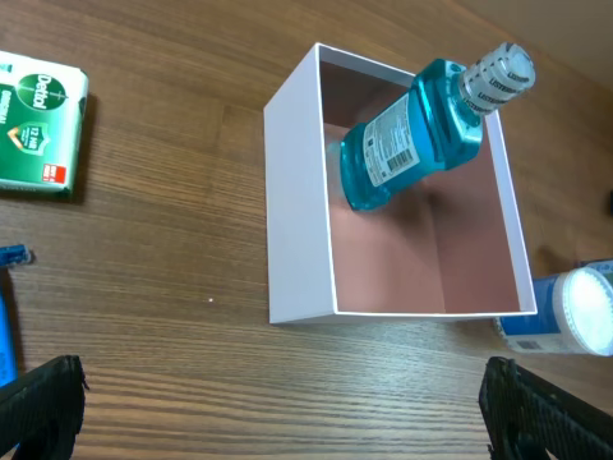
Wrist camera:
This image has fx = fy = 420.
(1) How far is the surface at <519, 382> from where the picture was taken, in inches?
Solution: approx. 3.3 inches
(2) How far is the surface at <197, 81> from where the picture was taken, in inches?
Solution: approx. 13.5 inches
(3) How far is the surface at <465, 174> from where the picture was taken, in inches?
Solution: approx. 15.9 inches
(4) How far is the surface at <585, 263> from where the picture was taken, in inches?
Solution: approx. 21.4 inches
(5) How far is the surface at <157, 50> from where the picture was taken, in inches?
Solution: approx. 13.1 inches
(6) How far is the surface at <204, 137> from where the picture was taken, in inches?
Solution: approx. 13.1 inches
